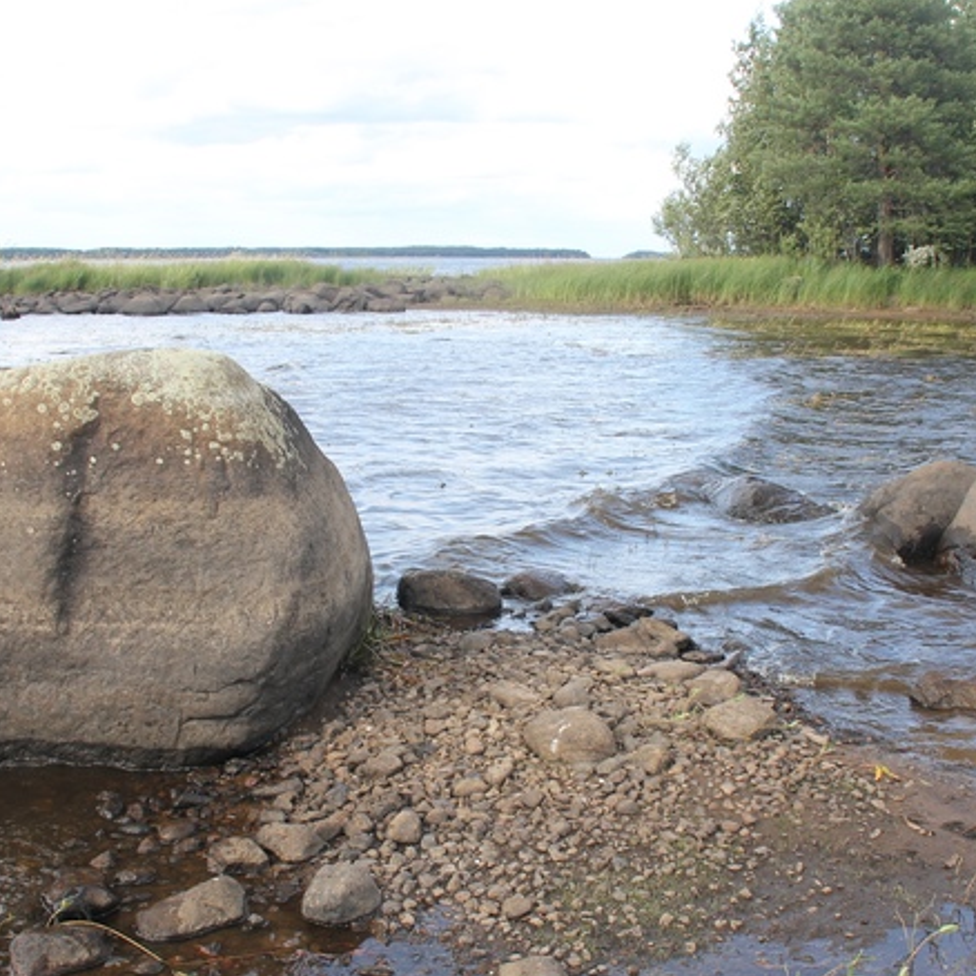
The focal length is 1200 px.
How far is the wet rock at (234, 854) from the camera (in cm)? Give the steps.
Edge pixels: (207, 856), (268, 855)
Real size ≈ 27.4 cm
Size in the image = √((268 - 207)² + (856 - 855)²) = 61 px
Depth = focal length × real size / size in the image = 1200 × 27.4 / 61 = 539.0 cm
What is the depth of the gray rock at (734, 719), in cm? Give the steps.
Edge pixels: (706, 731), (773, 706)
Real size ≈ 38.7 cm
Size in the image = √((773 - 706)² + (731 - 706)²) = 72 px
Depth = focal length × real size / size in the image = 1200 × 38.7 / 72 = 645.0 cm
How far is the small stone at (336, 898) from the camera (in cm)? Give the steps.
Edge pixels: (301, 897), (382, 897)
Real size ≈ 33.2 cm
Size in the image = 382 - 301 = 81 px
Depth = focal length × real size / size in the image = 1200 × 33.2 / 81 = 491.9 cm
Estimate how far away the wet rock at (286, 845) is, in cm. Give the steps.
Edge pixels: (256, 840), (325, 844)
Real size ≈ 31.5 cm
Size in the image = √((325 - 256)² + (844 - 840)²) = 69 px
Depth = focal length × real size / size in the image = 1200 × 31.5 / 69 = 547.8 cm
